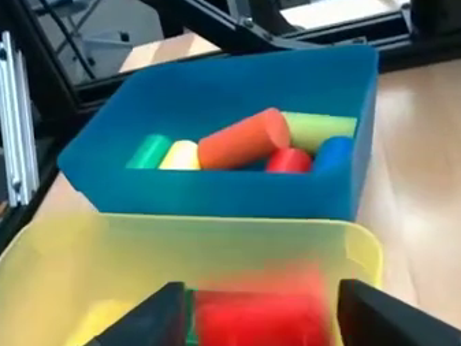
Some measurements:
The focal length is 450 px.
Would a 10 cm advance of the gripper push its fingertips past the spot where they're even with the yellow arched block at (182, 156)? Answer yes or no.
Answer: No.
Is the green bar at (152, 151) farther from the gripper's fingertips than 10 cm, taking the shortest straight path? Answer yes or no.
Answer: Yes.
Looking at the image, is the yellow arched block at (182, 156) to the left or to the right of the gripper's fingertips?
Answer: Left.
